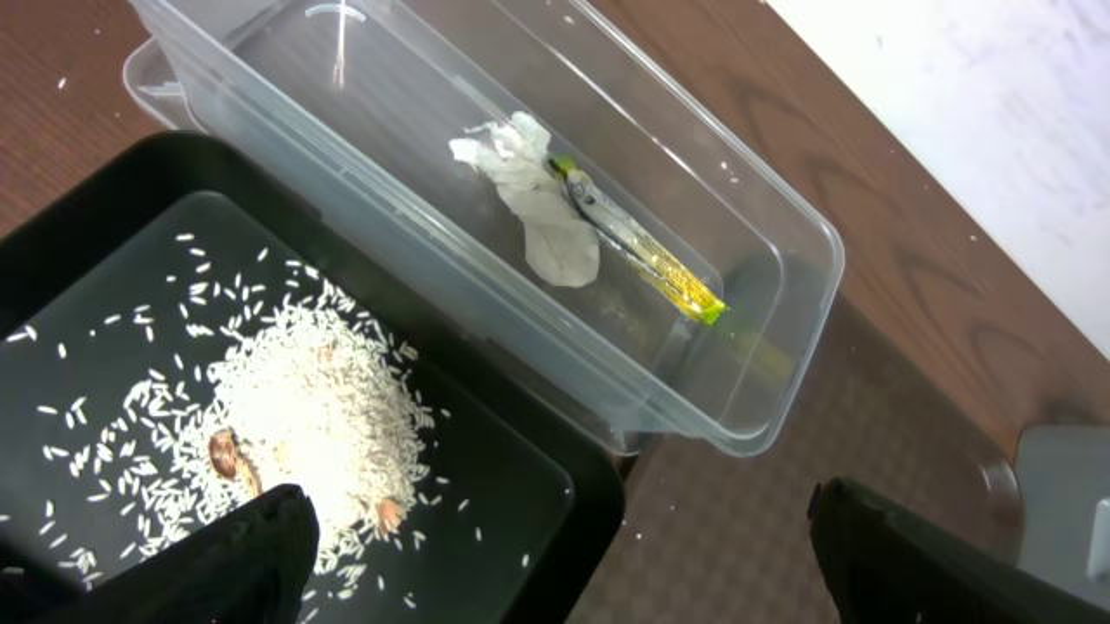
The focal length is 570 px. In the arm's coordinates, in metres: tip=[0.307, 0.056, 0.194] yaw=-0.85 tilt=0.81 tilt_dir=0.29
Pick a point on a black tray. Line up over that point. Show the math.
Black tray: pixel (91, 259)
Going straight down, the gripper lands at: (389, 478)
Error right in the image: about -0.135 m
Error up in the image: about 0.093 m
Image right, in the arm's axes = (cos(yaw), sin(yaw)) = (cos(-0.85), sin(-0.85)) = (0.660, -0.751)
Image up, in the arm's axes = (-sin(yaw), cos(yaw)) = (0.751, 0.660)
Move = error right * image right + error up * image up = -0.135 * (0.660, -0.751) + 0.093 * (0.751, 0.660) = (-0.019, 0.163) m
Target = tip + move = (0.307, 0.056) + (-0.019, 0.163) = (0.288, 0.219) m
Length of the move = sqrt((-0.019)^2 + 0.163^2) = 0.164 m
Lined up before moving (within 0.02 m)? 0.164 >= 0.02, so no
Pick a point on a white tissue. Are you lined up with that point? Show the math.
White tissue: pixel (507, 155)
Going straight down, the gripper lands at: (389, 478)
Error right in the image: about 0.043 m
Error up in the image: about 0.167 m
Image right, in the arm's axes = (cos(yaw), sin(yaw)) = (cos(-0.85), sin(-0.85)) = (0.660, -0.751)
Image up, in the arm's axes = (-sin(yaw), cos(yaw)) = (0.751, 0.660)
Move = error right * image right + error up * image up = 0.043 * (0.660, -0.751) + 0.167 * (0.751, 0.660) = (0.154, 0.078) m
Target = tip + move = (0.307, 0.056) + (0.154, 0.078) = (0.461, 0.134) m
Length of the move = sqrt(0.154^2 + 0.078^2) = 0.173 m
Lined up (within 0.02 m)? 0.173 >= 0.02, so no
